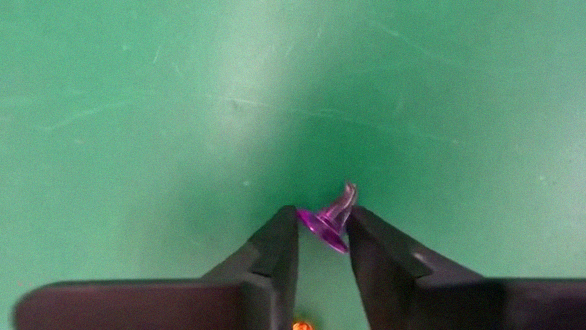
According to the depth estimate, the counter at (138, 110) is 4.2 in from the camera.
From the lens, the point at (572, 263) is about 4.7 in away.
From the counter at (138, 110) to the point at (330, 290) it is 3.9 in.
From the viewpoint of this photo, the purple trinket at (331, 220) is 4.3 in away.
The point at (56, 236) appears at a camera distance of 4.4 in.
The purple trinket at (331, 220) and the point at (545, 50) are 4.0 in apart.
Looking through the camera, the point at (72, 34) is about 4.0 in away.
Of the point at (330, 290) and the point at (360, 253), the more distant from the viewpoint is the point at (330, 290).
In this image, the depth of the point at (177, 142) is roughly 4.3 in.
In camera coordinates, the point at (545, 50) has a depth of 4.3 in.
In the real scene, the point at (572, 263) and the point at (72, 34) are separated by 8.3 in, point to point.
